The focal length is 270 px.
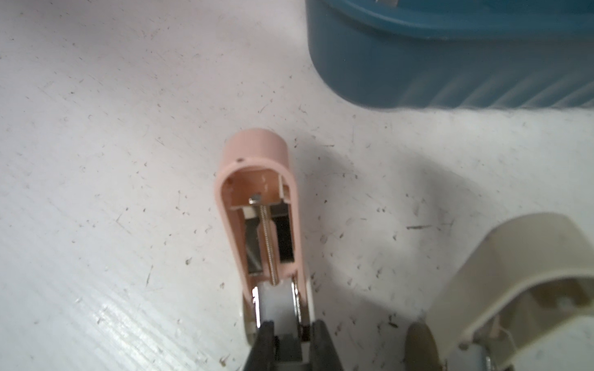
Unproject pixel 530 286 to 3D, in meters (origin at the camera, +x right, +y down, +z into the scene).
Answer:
(0.052, 0.021, 0.063)

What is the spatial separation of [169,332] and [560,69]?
0.189 m

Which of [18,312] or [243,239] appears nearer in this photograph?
[243,239]

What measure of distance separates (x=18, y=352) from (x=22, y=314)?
1.4 cm

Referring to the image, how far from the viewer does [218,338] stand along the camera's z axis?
119mm

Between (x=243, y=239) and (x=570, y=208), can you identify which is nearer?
(x=243, y=239)

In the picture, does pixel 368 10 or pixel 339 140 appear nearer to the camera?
pixel 368 10

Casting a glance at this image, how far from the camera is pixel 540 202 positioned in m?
0.136

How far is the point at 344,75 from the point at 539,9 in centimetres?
14.7

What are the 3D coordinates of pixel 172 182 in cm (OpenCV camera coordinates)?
(-6.3, -0.2, 13.8)

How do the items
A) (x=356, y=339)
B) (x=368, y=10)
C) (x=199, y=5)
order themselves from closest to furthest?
(x=368, y=10)
(x=356, y=339)
(x=199, y=5)

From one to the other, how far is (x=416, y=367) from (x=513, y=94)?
120mm

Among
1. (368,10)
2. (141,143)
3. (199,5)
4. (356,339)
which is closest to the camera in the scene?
(368,10)

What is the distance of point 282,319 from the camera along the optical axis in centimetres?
9.9

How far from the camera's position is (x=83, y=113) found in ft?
0.494

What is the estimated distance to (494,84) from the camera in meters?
0.119

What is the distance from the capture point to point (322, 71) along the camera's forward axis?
13.9cm

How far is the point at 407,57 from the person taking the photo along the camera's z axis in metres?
0.102

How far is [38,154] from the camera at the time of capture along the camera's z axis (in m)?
0.143

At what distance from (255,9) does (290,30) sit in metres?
0.028

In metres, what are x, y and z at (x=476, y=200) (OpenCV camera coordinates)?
(0.088, 0.007, 0.136)

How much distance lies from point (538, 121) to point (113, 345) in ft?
0.761

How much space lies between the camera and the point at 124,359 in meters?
0.116
